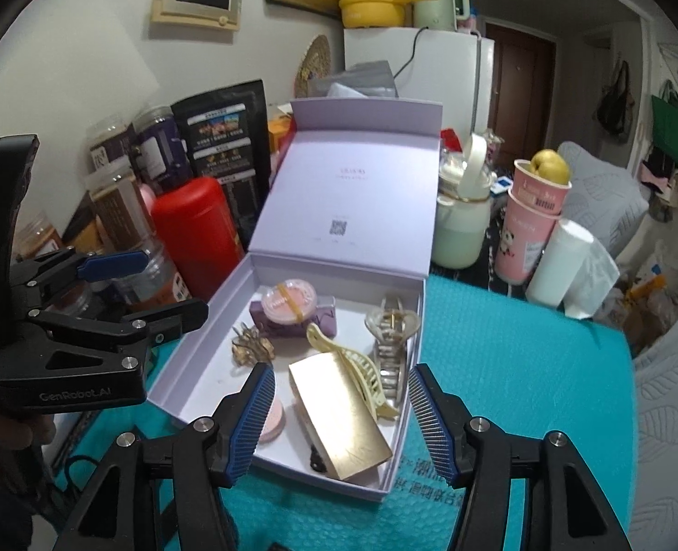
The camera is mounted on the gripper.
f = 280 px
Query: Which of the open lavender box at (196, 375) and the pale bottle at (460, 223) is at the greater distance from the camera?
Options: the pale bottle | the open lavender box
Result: the pale bottle
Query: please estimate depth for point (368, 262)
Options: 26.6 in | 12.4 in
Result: 12.4 in
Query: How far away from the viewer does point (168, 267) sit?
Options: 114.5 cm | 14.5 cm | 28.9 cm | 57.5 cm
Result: 28.9 cm
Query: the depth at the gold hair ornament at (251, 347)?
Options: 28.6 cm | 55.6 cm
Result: 28.6 cm
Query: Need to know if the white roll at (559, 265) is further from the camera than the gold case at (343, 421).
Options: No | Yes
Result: Yes
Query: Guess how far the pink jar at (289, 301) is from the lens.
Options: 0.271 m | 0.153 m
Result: 0.271 m
